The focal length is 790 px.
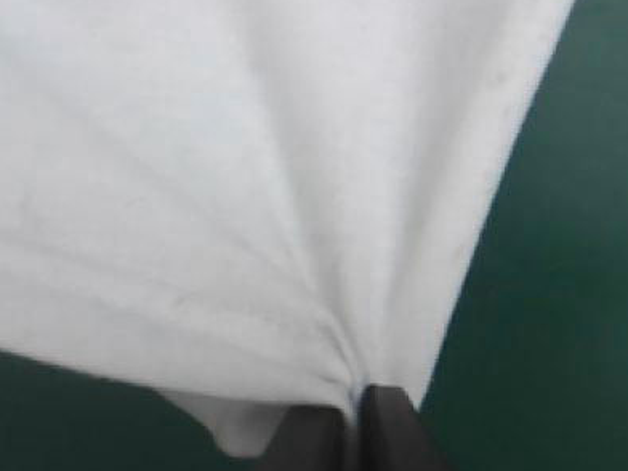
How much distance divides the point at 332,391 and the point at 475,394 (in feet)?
0.25

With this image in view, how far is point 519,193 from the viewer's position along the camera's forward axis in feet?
0.58

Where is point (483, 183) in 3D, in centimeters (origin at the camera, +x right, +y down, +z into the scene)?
(3.7, -1.1, 17.3)

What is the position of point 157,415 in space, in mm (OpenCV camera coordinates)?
(-39, 45, 201)

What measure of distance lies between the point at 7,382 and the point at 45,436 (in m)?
0.02

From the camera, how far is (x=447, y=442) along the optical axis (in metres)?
0.19

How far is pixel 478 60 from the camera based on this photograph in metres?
0.17

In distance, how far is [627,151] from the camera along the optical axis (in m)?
0.17

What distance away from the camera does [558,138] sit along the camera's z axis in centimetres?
17.3

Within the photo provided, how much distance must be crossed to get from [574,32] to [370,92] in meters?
0.04

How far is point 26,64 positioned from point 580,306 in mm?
139

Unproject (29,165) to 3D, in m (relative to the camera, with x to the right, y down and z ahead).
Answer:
(-0.065, -0.016, 0.186)

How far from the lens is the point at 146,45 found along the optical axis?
0.18 m

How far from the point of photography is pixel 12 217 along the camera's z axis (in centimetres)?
18.5

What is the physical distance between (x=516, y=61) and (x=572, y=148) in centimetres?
2.3

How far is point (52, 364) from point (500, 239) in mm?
112

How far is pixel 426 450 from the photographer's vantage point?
97mm

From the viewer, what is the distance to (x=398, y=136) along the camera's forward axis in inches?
6.71
